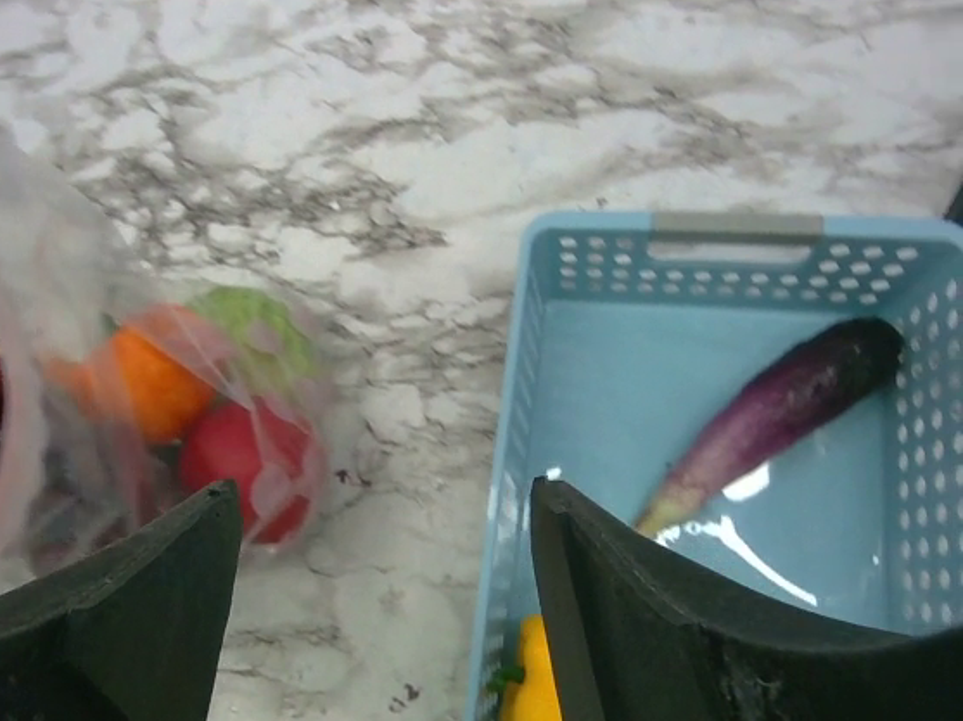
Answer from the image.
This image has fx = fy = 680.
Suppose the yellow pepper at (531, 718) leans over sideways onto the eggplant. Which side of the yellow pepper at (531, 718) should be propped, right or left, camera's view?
right
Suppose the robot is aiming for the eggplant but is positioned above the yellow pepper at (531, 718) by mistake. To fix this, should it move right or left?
right
